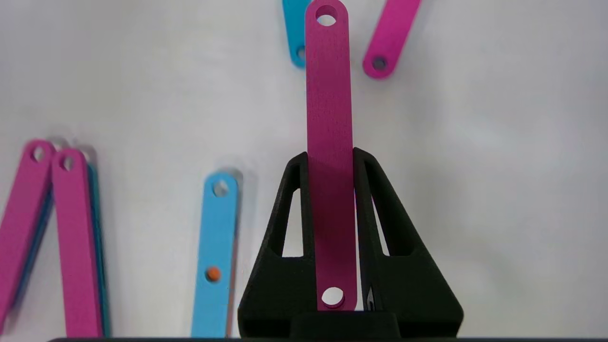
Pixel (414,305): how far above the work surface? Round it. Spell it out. twelve centimetres
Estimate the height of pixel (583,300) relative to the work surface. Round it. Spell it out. zero centimetres
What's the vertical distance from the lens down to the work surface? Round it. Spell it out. nineteen centimetres
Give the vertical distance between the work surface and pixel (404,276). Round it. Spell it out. eleven centimetres
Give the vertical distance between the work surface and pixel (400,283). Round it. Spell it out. eleven centimetres
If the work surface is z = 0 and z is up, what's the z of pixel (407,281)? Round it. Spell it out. eleven centimetres
